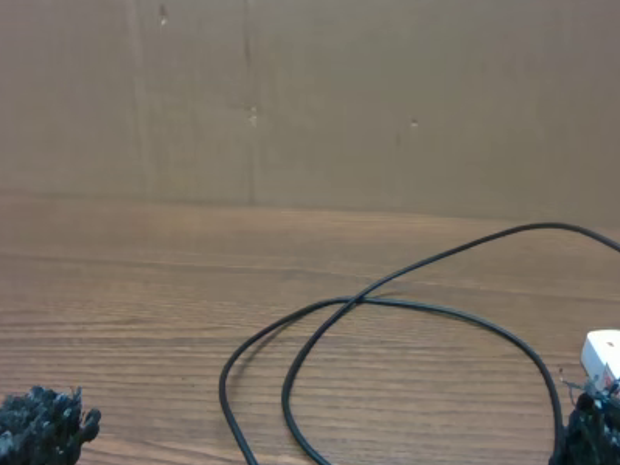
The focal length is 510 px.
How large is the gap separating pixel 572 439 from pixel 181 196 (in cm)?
62.4

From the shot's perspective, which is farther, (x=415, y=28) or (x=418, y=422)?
(x=415, y=28)

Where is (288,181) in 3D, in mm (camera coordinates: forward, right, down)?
(638, -27, -65)

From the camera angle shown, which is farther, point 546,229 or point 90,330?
point 546,229

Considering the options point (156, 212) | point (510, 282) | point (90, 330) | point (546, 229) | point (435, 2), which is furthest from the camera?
point (156, 212)

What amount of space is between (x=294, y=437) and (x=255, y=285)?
18.7 centimetres

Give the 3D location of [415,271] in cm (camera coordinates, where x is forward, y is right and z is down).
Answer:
(50.5, 10.7, 3.9)

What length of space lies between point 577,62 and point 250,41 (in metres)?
0.36

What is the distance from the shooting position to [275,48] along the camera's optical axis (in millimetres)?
576

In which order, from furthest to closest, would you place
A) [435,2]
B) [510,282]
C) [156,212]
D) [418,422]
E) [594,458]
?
1. [156,212]
2. [435,2]
3. [510,282]
4. [418,422]
5. [594,458]

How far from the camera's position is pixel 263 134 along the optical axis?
618 millimetres

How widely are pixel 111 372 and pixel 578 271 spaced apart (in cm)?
44.4

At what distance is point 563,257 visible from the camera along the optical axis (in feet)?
1.74

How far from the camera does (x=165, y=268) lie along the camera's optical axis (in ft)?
1.69

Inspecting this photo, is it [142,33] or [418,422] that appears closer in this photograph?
[418,422]

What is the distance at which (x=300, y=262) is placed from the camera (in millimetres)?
522

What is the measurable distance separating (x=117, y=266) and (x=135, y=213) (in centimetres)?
13.3

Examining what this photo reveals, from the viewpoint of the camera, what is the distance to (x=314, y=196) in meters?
0.64

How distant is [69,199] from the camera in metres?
0.68

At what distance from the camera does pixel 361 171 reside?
2.029 feet

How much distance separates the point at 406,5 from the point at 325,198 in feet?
0.79

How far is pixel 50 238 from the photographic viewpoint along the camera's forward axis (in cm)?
57.5

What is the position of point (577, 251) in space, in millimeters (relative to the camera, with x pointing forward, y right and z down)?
(540, 292, 20)
